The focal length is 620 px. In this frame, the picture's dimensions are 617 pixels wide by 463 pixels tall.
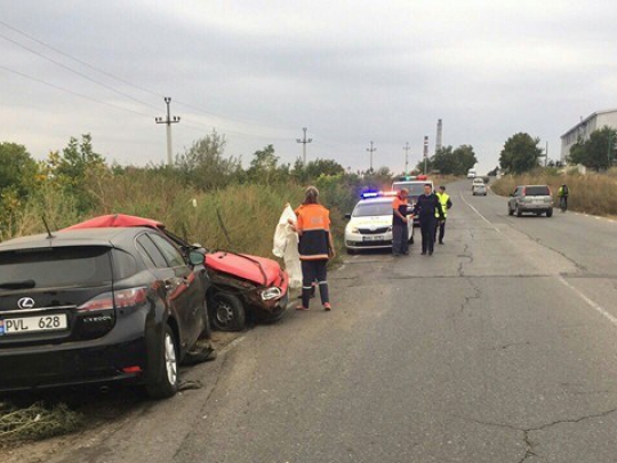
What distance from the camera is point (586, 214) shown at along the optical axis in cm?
3502

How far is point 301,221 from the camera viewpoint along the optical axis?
29.8ft

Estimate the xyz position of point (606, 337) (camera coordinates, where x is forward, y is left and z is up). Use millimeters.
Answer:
(6857, -3331, -1189)

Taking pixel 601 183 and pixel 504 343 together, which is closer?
pixel 504 343

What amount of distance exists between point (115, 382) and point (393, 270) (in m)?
9.17

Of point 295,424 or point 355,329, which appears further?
point 355,329

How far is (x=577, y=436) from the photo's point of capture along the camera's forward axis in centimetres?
423

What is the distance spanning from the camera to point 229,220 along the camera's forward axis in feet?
42.6

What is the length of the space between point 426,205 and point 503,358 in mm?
10141

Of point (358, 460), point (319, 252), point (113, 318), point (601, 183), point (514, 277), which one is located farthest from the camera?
point (601, 183)

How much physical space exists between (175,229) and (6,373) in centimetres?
705

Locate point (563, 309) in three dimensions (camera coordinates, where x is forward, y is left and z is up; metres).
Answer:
(8.46, -3.52, -1.07)

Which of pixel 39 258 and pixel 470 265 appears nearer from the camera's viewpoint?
pixel 39 258

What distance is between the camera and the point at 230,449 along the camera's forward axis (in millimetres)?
4218

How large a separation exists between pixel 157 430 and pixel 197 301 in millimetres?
2167

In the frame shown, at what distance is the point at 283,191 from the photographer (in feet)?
64.9

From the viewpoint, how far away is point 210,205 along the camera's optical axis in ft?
43.0

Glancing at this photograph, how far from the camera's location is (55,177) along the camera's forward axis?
1841 cm

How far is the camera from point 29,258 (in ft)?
16.5

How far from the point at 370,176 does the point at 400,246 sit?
36382mm

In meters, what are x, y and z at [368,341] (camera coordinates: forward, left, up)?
(7.05, -0.69, -1.25)

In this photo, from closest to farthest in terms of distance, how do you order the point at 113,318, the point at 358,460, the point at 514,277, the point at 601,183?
1. the point at 358,460
2. the point at 113,318
3. the point at 514,277
4. the point at 601,183

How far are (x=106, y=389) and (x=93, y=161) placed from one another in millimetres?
17141
